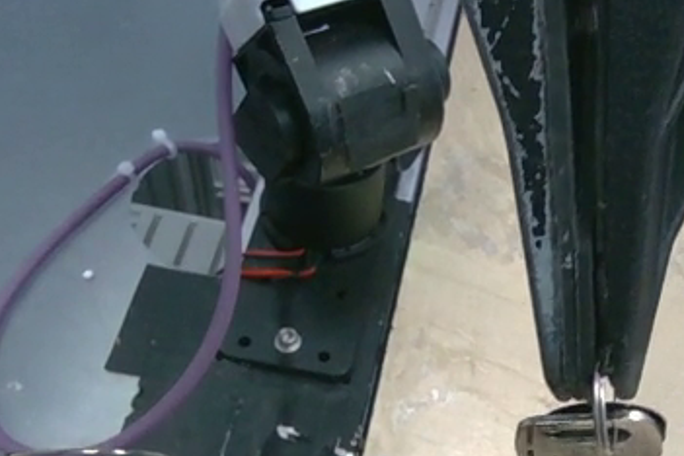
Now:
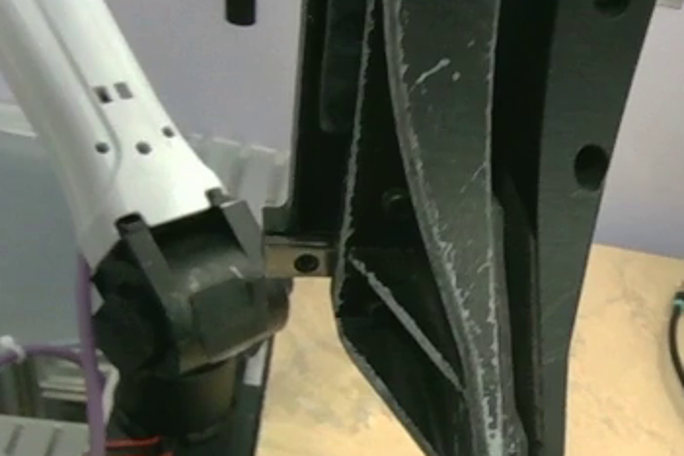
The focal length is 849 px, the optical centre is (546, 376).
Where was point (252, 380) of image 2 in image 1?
[404, 196]
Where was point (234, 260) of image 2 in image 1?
[388, 60]
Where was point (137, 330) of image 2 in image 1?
[279, 132]
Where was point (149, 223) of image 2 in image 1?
[297, 8]
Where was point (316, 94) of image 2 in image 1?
moved
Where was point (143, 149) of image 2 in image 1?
out of view
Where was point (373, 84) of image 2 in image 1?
moved
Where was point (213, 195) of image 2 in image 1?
out of view
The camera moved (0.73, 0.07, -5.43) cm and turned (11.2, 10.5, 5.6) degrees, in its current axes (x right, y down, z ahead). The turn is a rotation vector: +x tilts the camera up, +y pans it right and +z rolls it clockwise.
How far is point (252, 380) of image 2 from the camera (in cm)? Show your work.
Same point in image 1: (404, 196)
Lens distortion: small
With the camera's turn undone = (404, 196) rotated by (-11.2, -10.5, -5.6) degrees = (232, 383)
Shift in x = 232 - 252 = -20 px
Pixels from centre = 232 - 546 = -314 px
Depth = (focal length · move right - pixels from centre · move ahead) / shift = (849 · 0.73 - (-314) · (-5.43)) / (-20) = (619.77 - 1705.02) / (-20) = -1085.25 / (-20) = 54.3 cm
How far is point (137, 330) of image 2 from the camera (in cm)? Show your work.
Same point in image 1: (279, 132)
Lens distortion: small
With the camera's turn undone = (279, 132) rotated by (-11.2, -10.5, -5.6) degrees = (92, 328)
Shift in x = 92 - 137 = -45 px
Pixels from centre = 92 - 546 = -454 px
Depth = (focal length · move right - pixels from centre · move ahead) / shift = (849 · 0.73 - (-454) · (-5.43)) / (-45) = (619.77 - 2465.22) / (-45) = -1845.45 / (-45) = 41.0 cm
